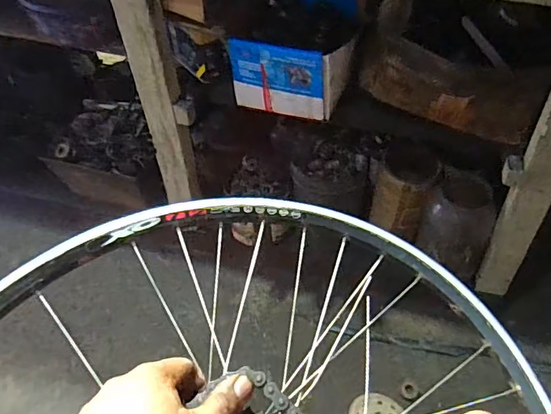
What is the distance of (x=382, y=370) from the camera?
3.436 ft

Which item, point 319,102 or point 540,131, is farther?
point 319,102

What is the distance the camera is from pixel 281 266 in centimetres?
118.2

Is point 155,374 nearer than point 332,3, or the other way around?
point 155,374

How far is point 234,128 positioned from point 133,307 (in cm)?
50.1

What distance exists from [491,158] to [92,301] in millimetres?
939

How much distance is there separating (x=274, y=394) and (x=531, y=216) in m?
0.66

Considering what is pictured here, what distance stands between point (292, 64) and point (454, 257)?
0.53m

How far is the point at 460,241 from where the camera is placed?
0.96 m

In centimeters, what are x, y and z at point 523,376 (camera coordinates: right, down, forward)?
(23.4, 15.7, 42.3)

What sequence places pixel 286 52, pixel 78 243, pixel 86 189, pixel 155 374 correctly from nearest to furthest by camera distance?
pixel 155 374, pixel 78 243, pixel 286 52, pixel 86 189

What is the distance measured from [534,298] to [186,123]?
2.805 feet

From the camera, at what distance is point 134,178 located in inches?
46.10

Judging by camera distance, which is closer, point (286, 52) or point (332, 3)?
point (286, 52)

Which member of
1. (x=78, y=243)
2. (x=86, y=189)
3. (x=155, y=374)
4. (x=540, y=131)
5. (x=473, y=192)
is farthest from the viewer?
(x=86, y=189)

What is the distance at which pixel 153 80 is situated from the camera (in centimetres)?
90.1

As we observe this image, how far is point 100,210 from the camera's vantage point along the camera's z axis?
4.268 feet

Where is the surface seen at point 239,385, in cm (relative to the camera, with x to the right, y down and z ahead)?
(-2.4, 13.5, 38.2)

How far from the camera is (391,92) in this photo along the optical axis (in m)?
0.82

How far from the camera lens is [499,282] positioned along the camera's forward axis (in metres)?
0.97

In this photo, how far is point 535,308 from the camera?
1021 millimetres

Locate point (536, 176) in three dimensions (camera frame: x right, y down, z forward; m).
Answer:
(0.453, -0.054, 0.760)

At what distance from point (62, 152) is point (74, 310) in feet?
1.19
